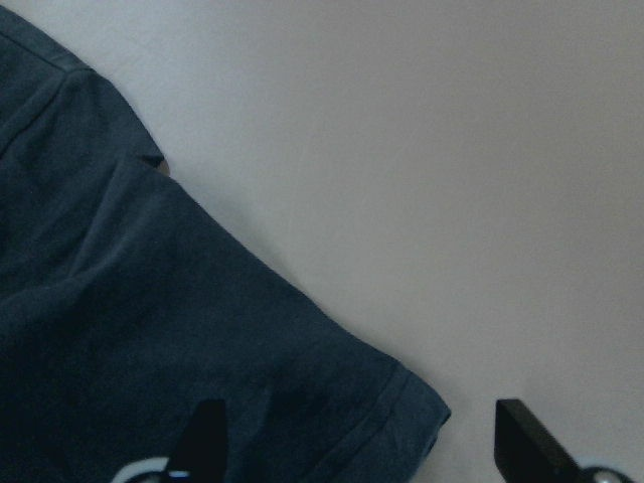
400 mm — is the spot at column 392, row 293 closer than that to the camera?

yep

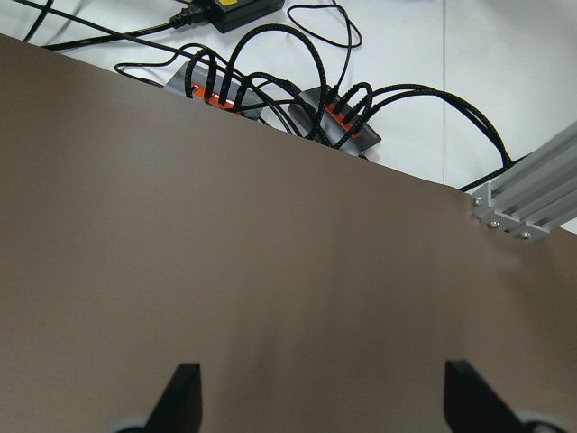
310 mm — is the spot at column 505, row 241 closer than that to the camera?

nope

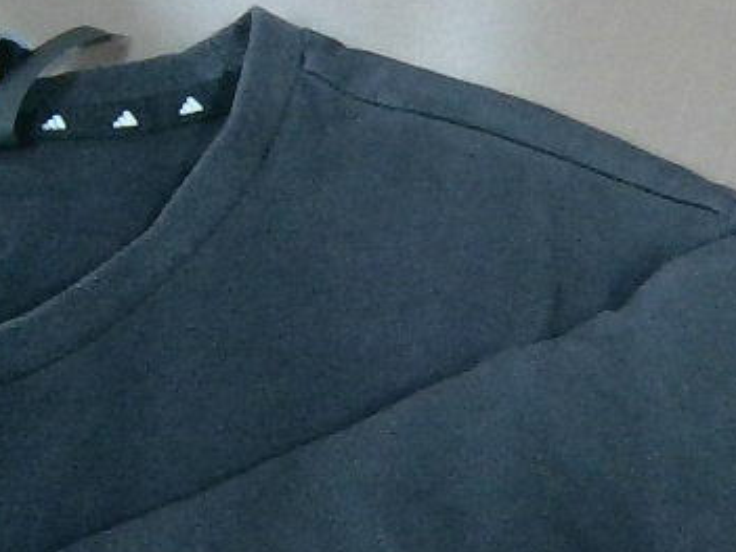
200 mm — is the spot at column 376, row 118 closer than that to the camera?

nope

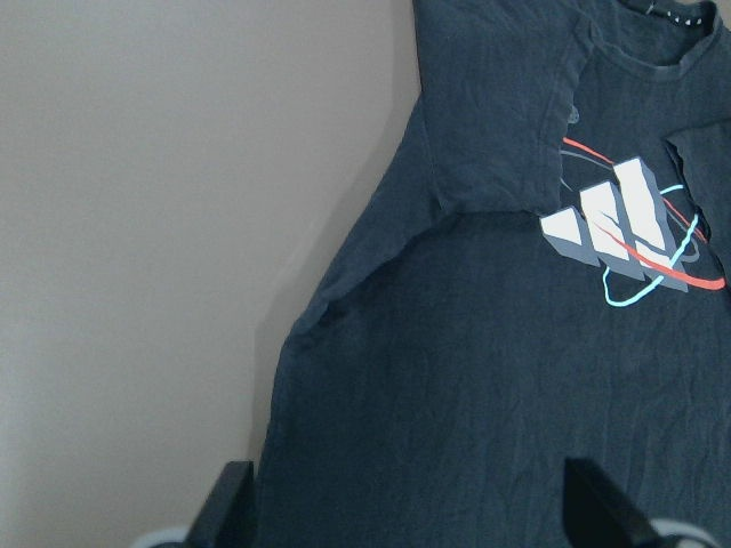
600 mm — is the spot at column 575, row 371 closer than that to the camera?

yep

